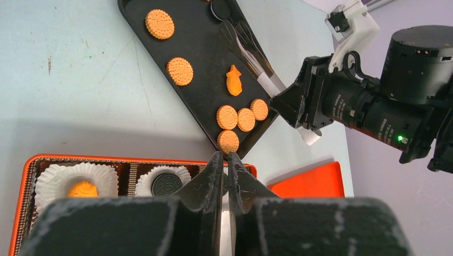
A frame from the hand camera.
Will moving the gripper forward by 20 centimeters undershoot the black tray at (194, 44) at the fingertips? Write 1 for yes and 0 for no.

1

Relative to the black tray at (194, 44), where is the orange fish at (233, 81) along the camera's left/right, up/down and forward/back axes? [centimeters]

right 7, then down 6, then forward 3

